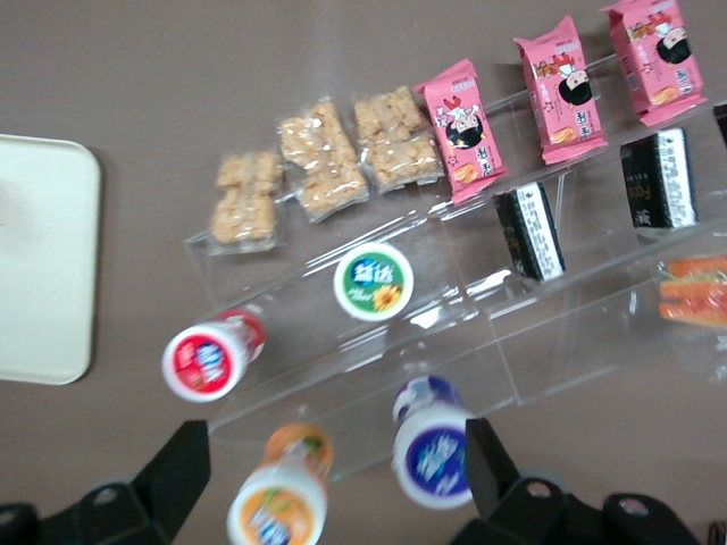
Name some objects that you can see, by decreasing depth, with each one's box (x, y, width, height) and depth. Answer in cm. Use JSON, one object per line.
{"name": "clear plastic tray", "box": [187, 57, 540, 422], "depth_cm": 47.9}
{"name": "white tray", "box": [0, 135, 100, 249], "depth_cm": 47.4}
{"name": "pink snack packet", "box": [413, 59, 94, 145], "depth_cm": 40.2}
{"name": "pink snack packet", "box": [515, 16, 92, 149], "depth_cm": 39.7}
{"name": "pink snack packet", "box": [602, 0, 105, 126], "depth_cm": 39.3}
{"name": "black rectangular package", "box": [620, 127, 79, 101], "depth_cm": 32.9}
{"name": "black rectangular package", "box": [494, 182, 71, 100], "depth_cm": 32.9}
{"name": "orange wrapped snack", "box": [659, 255, 68, 72], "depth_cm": 29.9}
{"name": "white bottle purple lid", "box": [392, 376, 81, 134], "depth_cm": 25.9}
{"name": "orange and white bottle", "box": [227, 424, 106, 121], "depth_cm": 25.3}

